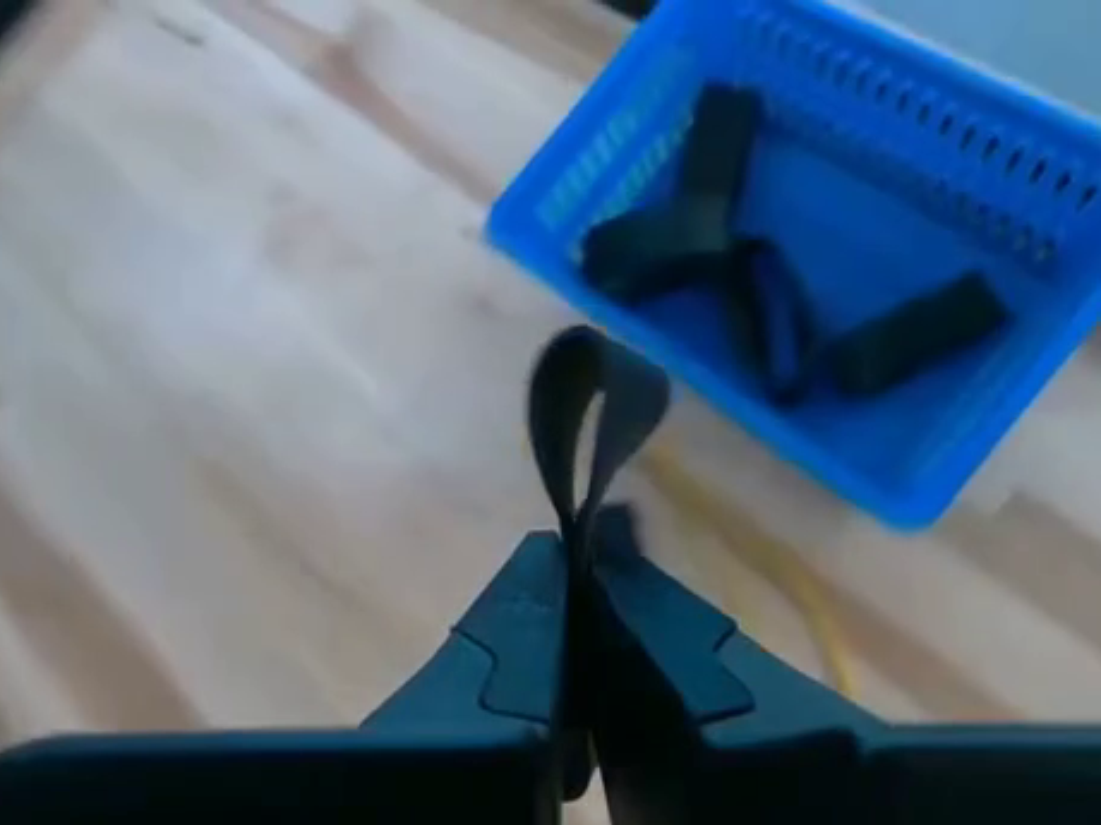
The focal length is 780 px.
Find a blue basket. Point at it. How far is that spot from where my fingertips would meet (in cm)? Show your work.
Where the fingertips would meet: at (582, 567), depth ≈ 10.9 cm
Blue basket: at (931, 178), depth ≈ 24.1 cm
Forward = object depth − fingertip depth = 24.1 − 10.9 = 13.2 cm
Right of the fingertips ≈ 12.2 cm
Down from the fingertips ≈ -9.8 cm
Distance = √(forward² + right² + down²) = √(13.2² + 12.2² + (-9.8)²) = 20.5 cm
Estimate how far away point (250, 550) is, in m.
0.307
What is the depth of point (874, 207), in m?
0.260
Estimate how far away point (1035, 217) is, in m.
0.224
